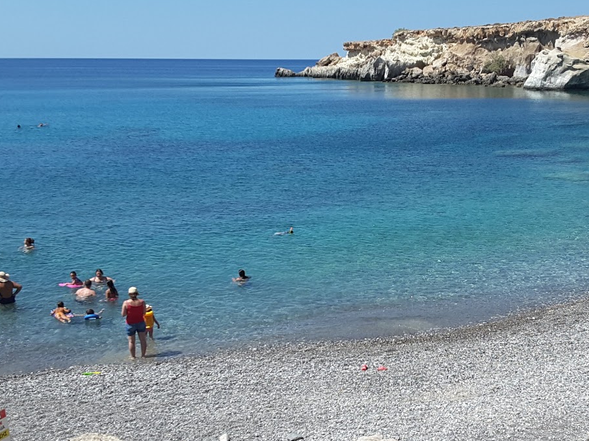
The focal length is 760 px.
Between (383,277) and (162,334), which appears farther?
(383,277)

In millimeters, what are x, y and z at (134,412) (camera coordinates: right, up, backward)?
(-2950, -3562, -14227)

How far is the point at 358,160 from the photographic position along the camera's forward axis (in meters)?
48.0

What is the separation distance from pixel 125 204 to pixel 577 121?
4400cm

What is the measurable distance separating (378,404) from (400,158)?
36.3 meters

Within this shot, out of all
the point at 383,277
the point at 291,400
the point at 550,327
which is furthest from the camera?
the point at 383,277

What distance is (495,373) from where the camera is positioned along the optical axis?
14.7m

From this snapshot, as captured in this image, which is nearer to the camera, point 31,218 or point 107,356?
point 107,356

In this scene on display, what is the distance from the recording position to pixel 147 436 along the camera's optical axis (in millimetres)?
12976

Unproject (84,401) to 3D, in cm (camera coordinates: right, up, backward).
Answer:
(-406, -352, -1503)

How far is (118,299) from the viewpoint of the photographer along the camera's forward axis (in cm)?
2207

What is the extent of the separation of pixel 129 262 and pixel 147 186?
15.4 meters

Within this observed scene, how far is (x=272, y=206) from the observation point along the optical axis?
34.7m

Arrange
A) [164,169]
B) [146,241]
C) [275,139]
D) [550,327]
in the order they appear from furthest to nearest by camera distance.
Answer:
[275,139], [164,169], [146,241], [550,327]

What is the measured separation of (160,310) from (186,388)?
6027 mm

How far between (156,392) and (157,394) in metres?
0.12

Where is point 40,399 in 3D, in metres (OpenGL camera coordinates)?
(-4.96, -3.55, -15.33)

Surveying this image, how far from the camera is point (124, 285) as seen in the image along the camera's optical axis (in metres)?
23.5

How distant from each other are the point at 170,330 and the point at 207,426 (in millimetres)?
6537

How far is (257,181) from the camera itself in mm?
41541

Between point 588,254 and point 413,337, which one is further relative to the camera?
point 588,254

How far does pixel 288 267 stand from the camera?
24496mm

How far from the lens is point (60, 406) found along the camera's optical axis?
1486cm
